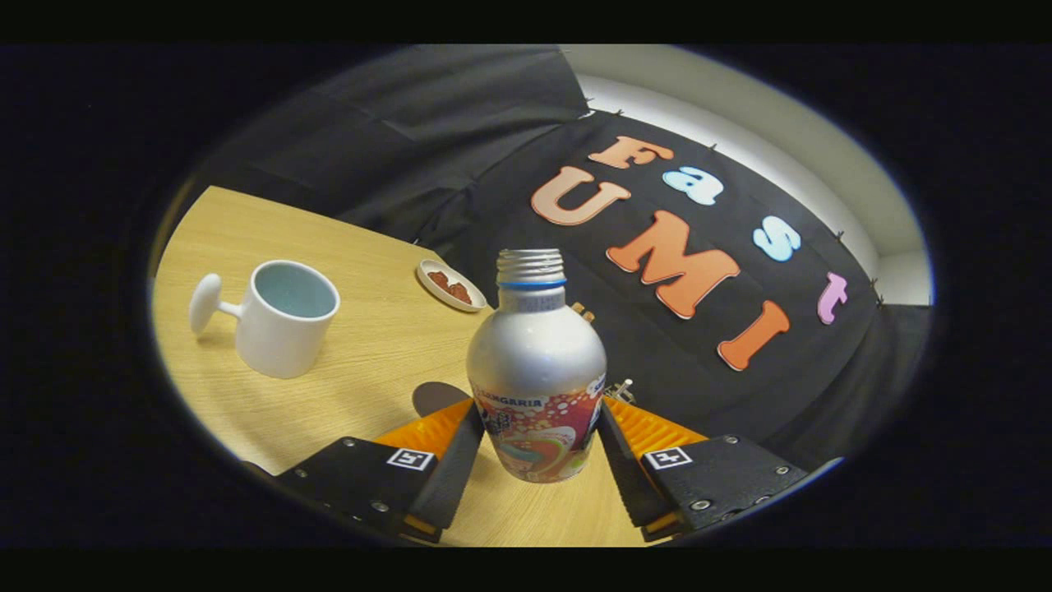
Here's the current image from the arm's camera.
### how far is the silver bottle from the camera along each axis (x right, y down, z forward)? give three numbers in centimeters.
(0.1, 2.4, 10.1)

